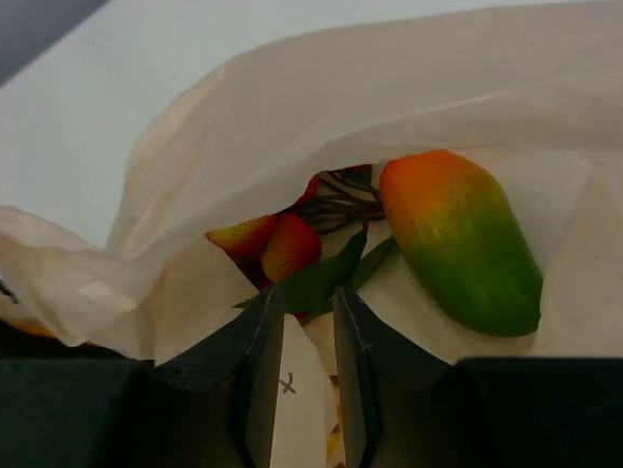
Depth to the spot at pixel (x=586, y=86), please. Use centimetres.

26.4 centimetres

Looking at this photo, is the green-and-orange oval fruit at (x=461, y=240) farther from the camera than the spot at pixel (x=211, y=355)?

yep

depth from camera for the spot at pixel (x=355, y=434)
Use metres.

0.090 metres

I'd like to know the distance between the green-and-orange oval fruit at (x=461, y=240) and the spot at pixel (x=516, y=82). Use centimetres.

13.7 centimetres

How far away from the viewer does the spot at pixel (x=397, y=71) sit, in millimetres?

305 millimetres

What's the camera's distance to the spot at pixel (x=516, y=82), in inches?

10.9 inches

